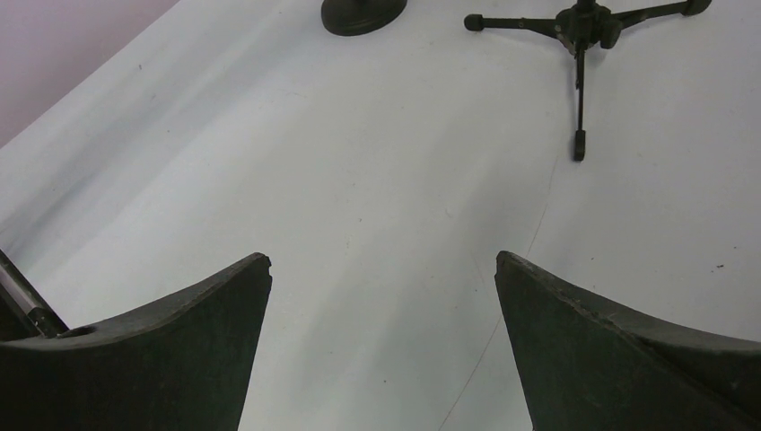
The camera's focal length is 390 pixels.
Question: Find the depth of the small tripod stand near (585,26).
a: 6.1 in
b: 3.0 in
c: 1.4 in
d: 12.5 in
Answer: d: 12.5 in

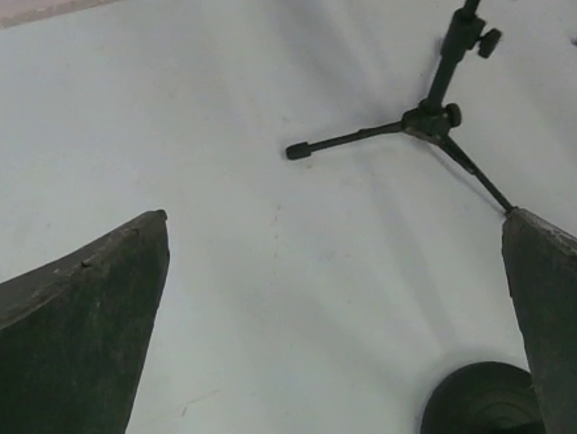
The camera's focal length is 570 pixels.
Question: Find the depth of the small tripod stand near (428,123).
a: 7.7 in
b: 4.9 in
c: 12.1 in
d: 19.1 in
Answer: d: 19.1 in

